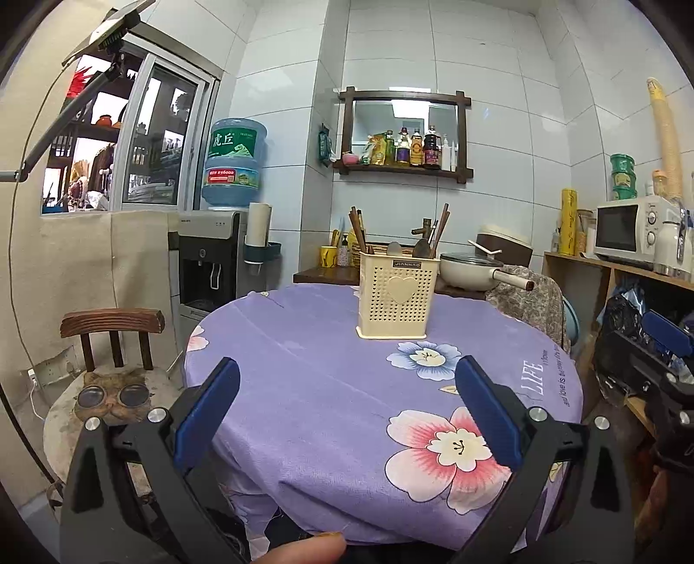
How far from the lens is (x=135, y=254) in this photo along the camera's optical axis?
77.9 cm

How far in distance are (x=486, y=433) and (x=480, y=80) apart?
1820mm

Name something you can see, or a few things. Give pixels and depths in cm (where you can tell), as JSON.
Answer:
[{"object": "darker spoon", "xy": [420, 248], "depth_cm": 50.6}, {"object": "water dispenser", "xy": [208, 260]}, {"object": "blue bottle", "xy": [234, 163], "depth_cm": 92.8}, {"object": "microwave", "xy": [629, 234]}, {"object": "caddy", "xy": [396, 296], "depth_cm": 46.9}, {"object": "lidded pot", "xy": [473, 271], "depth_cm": 92.5}]

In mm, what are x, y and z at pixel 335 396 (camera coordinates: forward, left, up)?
(296, 14, -137)

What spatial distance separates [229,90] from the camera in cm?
107.6

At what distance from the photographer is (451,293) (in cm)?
96.5

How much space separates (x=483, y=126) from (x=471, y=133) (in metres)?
0.100

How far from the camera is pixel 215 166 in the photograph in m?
0.918

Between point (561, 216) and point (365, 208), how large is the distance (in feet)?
3.936

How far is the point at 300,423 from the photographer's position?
24.0cm

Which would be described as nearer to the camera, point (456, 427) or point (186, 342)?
point (456, 427)

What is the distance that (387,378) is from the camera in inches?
13.58

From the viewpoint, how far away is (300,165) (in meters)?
1.090

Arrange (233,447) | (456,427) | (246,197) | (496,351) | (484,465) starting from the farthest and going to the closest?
(246,197) → (496,351) → (456,427) → (233,447) → (484,465)

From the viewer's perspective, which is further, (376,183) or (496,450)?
(376,183)

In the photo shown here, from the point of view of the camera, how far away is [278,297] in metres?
0.684

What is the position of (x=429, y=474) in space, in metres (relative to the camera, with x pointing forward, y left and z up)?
(0.176, -0.071, -0.166)

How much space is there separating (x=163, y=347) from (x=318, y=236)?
93.7 cm
